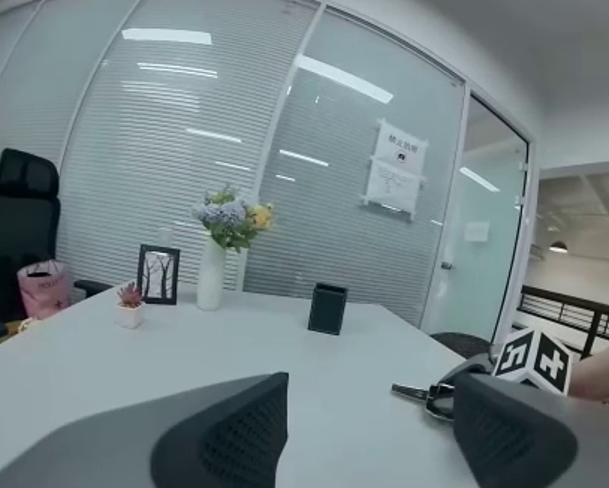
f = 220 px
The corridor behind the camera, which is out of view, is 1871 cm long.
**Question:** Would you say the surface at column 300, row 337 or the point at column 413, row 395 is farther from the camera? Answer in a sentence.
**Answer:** In terms of distance to the camera, between the surface at column 300, row 337 and the point at column 413, row 395 the larger belongs to the surface at column 300, row 337.

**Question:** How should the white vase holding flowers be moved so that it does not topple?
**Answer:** Grip its body firmly and keep it upright.

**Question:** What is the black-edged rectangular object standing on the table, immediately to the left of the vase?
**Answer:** A picture frame

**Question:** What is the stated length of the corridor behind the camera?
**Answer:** 1871 cm

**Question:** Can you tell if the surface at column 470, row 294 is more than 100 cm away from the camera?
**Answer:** Yep

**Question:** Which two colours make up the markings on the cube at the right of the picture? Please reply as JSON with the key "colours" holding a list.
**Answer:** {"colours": ["black", "white"]}

